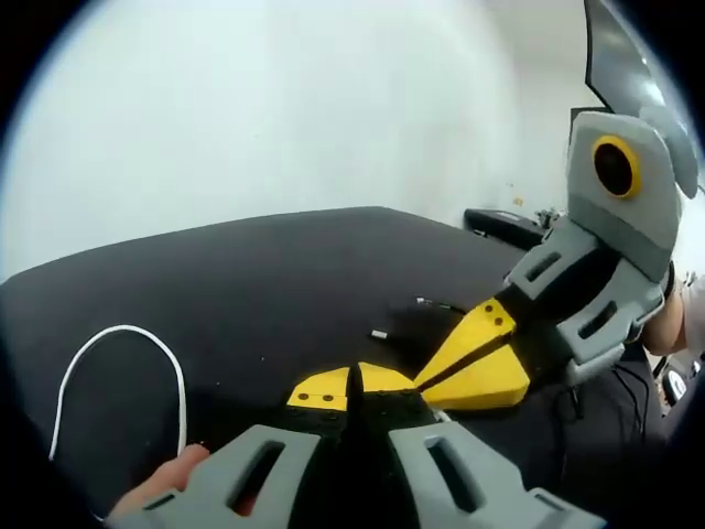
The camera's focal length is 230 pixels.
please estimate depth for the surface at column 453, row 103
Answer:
723 mm, roughly.
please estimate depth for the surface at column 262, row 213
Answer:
434 mm, roughly.
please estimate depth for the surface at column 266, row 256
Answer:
253 mm, roughly.
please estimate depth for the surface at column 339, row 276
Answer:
230 mm, roughly.
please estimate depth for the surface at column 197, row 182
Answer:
317 mm, roughly.
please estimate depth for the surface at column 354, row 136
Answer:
507 mm, roughly.
